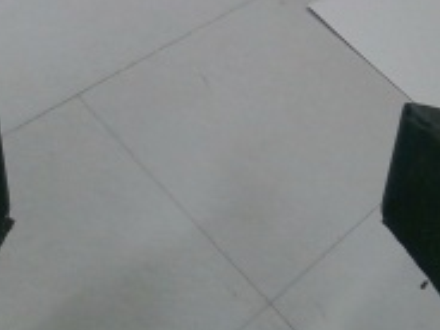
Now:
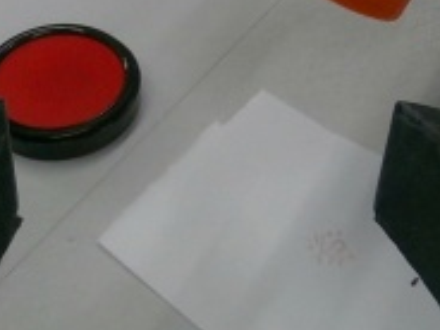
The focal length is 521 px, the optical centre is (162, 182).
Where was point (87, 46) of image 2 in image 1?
out of view
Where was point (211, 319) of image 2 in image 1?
[406, 81]
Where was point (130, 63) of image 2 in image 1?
out of view
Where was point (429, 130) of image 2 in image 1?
on the gripper
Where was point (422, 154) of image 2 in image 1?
on the gripper
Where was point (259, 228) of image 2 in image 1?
out of view
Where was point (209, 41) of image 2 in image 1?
out of view
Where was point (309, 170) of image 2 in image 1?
out of view
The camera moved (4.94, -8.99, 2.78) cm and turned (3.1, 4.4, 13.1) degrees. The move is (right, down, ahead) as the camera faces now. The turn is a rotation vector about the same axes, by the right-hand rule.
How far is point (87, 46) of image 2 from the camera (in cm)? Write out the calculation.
Same point in image 1: out of view, so can't triangulate
Estimated depth ~ 22.9 cm
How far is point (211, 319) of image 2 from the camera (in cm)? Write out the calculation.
Same point in image 1: (406, 81)
Lens distortion: small
Without the rotation = (406, 81) rotated by (-3.1, -4.4, -13.1) degrees = (332, 66)
Disparity in y = 66 - 319 = -253 px
Pixels from centre = 66 - 182 = -116 px
Depth = (focal length * move down - pixels from centre * move ahead) / disparity = (521 * (-8.99) - (-116) * 2.78) / (-253) = (-4683.79 - (-322.48)) / (-253) = -4361.31 / (-253) = 17.2 cm
